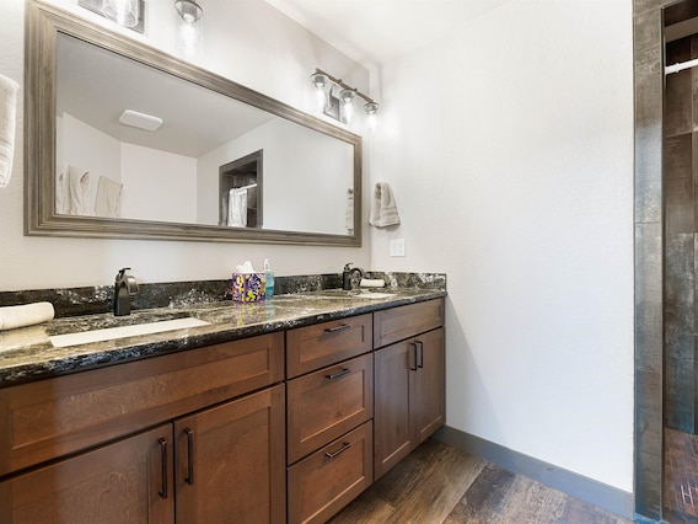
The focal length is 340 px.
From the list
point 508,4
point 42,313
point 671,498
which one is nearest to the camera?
point 42,313

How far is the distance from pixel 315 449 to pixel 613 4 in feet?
7.39

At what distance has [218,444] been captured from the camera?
967 mm

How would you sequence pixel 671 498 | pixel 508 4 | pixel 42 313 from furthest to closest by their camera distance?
1. pixel 508 4
2. pixel 671 498
3. pixel 42 313

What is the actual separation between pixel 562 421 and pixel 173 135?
2225 mm

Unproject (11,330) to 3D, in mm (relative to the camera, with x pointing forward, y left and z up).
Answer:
(976, 940, -191)

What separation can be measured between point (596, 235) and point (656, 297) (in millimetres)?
337

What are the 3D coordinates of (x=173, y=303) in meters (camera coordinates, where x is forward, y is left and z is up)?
(1.46, 0.74, -0.17)

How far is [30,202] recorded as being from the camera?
114 cm

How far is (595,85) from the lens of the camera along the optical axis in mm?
1553

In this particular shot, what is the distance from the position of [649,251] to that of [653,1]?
1.04 metres

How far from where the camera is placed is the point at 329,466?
1.30m

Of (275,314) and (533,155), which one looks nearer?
(275,314)

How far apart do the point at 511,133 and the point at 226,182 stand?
1.49 m

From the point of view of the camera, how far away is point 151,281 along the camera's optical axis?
1411 mm

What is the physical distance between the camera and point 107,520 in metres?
0.80

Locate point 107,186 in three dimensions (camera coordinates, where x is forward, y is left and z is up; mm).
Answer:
(1317, 913, 286)

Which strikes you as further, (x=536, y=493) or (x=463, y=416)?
(x=463, y=416)

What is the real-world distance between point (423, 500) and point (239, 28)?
7.92 ft

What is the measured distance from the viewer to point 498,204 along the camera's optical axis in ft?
6.05

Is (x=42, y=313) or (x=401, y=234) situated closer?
(x=42, y=313)

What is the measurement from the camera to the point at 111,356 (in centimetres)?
78

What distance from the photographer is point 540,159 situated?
67.2 inches
